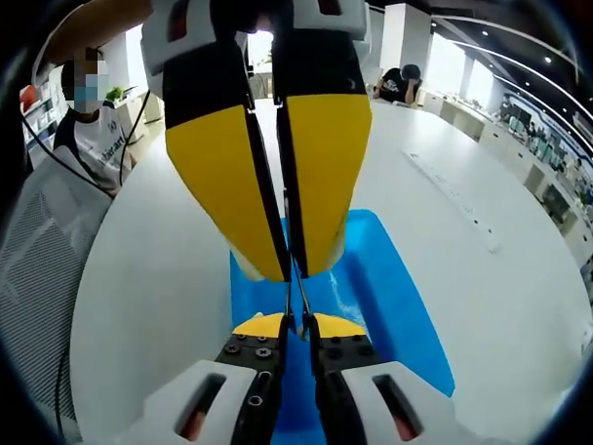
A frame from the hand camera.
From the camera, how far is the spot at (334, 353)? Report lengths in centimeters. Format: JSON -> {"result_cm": 6.7}
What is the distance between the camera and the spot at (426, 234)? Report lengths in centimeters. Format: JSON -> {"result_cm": 22.4}
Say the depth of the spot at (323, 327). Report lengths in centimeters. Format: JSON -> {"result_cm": 8.7}
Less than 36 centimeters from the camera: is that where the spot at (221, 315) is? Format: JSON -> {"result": true}
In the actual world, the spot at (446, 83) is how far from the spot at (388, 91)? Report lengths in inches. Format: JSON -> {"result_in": 112.9}
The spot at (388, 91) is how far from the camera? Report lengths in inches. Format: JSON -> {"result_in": 64.1}
